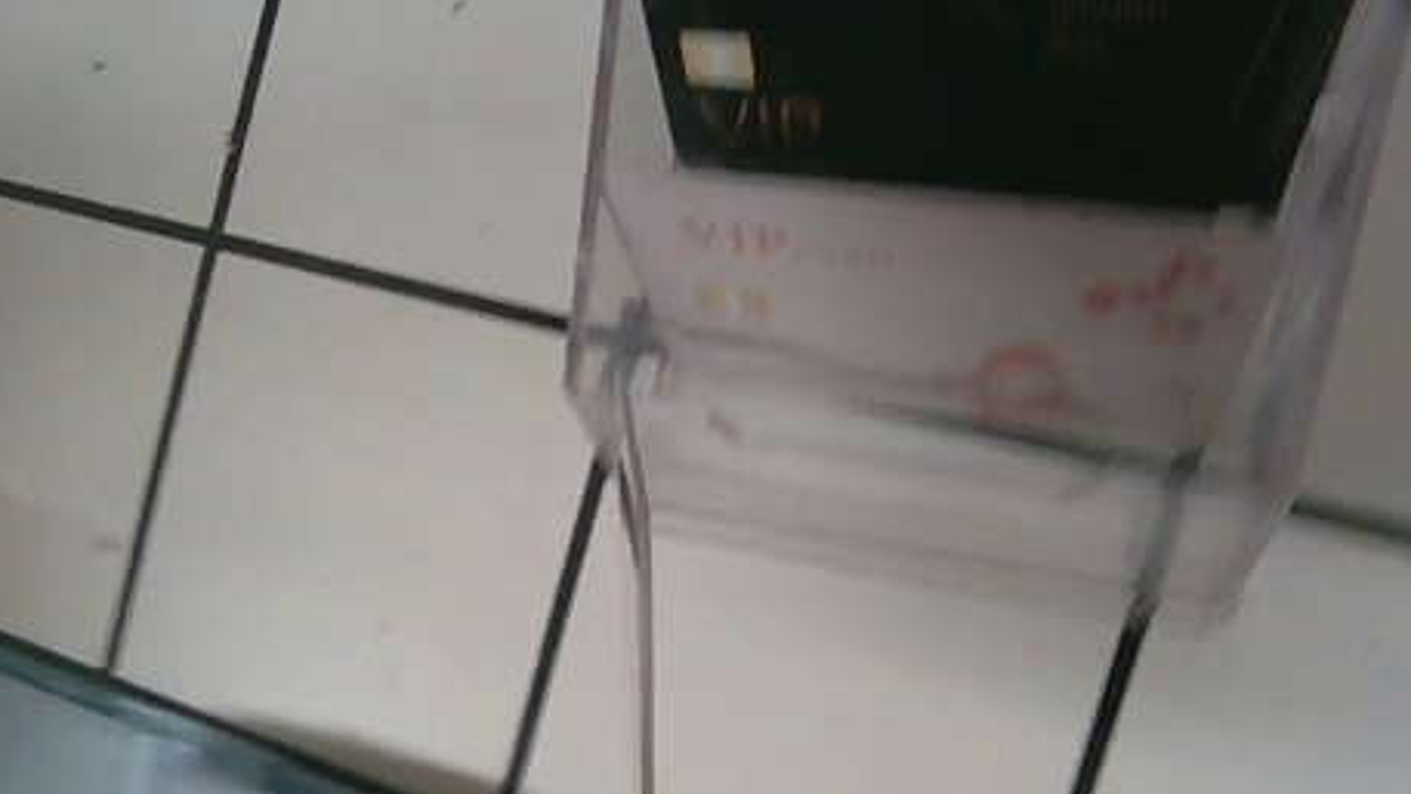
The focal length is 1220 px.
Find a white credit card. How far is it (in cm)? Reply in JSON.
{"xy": [1042, 313], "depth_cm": 17.3}
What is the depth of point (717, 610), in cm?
22.7
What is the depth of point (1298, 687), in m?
0.20
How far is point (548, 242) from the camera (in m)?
0.24
